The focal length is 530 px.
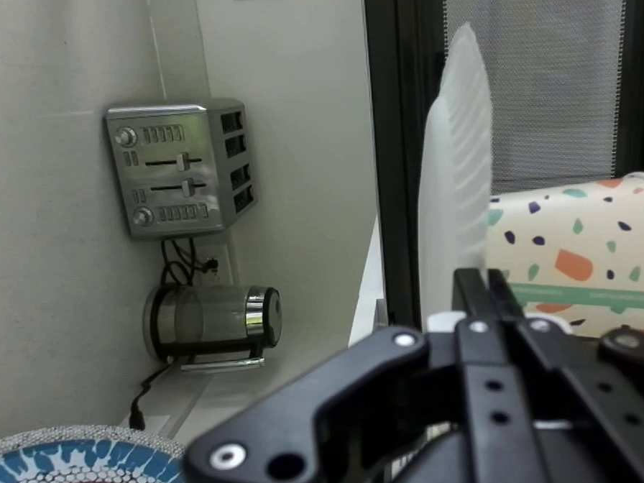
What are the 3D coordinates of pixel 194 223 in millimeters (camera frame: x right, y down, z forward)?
(-237, -33, 1024)

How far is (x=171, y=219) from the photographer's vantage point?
3.360ft

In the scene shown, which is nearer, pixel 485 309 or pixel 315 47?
pixel 485 309

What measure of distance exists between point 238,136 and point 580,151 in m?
0.808

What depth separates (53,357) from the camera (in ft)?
2.741

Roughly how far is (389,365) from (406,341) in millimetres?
10

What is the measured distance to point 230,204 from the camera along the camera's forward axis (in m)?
1.053

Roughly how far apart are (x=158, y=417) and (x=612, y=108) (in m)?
0.896

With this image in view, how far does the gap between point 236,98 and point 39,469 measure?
0.829m

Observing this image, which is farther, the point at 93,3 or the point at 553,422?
the point at 93,3

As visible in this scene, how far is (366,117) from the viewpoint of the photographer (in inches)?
47.08

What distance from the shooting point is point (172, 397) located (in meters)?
1.045

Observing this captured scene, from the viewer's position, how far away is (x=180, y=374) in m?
1.113

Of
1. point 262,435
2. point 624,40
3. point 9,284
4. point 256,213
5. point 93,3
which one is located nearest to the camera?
point 262,435

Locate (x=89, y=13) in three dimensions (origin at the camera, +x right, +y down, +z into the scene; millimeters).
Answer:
(-405, -402, 980)

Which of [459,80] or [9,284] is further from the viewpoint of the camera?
[9,284]

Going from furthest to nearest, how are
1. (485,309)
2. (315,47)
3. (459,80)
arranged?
(315,47) > (459,80) > (485,309)

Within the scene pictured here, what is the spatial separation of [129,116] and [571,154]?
0.792 m

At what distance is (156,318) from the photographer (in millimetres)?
1097

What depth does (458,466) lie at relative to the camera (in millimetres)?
83

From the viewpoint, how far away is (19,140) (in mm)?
799

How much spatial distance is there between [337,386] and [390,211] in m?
0.345

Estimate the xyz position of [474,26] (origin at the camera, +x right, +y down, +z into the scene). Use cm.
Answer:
(12.1, -17.1, 40.7)
